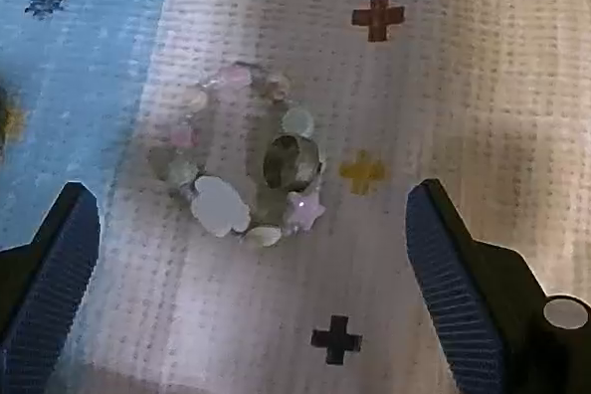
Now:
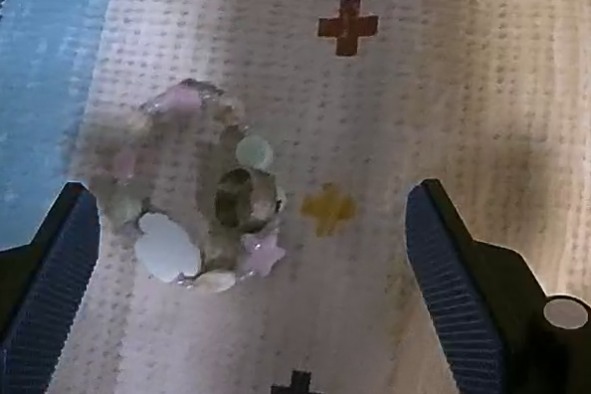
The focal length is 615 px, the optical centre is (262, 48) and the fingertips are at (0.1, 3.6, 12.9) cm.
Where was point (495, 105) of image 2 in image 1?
[506, 85]
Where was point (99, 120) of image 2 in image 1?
[158, 98]
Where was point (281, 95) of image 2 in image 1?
[320, 74]
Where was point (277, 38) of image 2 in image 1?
[315, 26]
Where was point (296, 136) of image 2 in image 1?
[333, 110]
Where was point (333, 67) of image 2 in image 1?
[366, 51]
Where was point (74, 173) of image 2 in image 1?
[129, 146]
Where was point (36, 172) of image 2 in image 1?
[97, 144]
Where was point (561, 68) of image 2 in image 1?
[564, 53]
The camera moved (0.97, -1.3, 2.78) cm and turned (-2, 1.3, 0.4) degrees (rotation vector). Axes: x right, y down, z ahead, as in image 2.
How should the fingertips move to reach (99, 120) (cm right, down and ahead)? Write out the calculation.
In image 1: (158, 98)
Lens distortion: small
Without the rotation = (158, 98) rotated by (2, -1.3, -0.4) degrees = (144, 77)
Parallax in x = 144 - 99 = 45 px
Pixels from centre = 144 - 262 = -118 px
Depth = (focal length * move right - pixels from centre * move ahead) / parallax = (615 * 0.97 - (-118) * 2.78) / 45 = (596.55 - (-328.04)) / 45 = 924.59 / 45 = 20.5 cm
Right of the camera: about -5.6 cm
Down from the camera: about 2.5 cm
Offset = (right, down, depth) - fingertips = (-5.6, 2.5, 20.5) - (0.1, 3.6, 12.9) = (-5.7, -1.1, 7.6) cm
Would the fingertips close on that exact spot? no
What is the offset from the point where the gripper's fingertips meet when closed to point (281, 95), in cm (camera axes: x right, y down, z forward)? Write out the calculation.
In image 1: (320, 74)
Lens distortion: small
Without the rotation = (320, 74) rotated by (2, -1.3, -0.4) degrees = (306, 52)
Parallax in y = 52 - 95 = -43 px
Pixels from centre = 52 - 48 = 4 px
Depth = (focal length * move down - pixels from centre * move ahead) / parallax = (615 * (-1.3) - 4 * 2.78) / (-43) = (-799.5 - 11.12) / (-43) = -810.62 / (-43) = 18.9 cm
Right of the camera = (x - centre x) * depth / focal length = (281 - 262) * 18.9 / 615 = 0.6 cm
Down from the camera = (y - centre y) * depth / focal length = (95 - 48) * 18.9 / 615 = 1.4 cm
Offset = (right, down, depth) - fingertips = (0.6, 1.4, 18.9) - (0.1, 3.6, 12.9) = (0.5, -2.2, 6.0) cm
Would the fingertips close on that exact spot? no
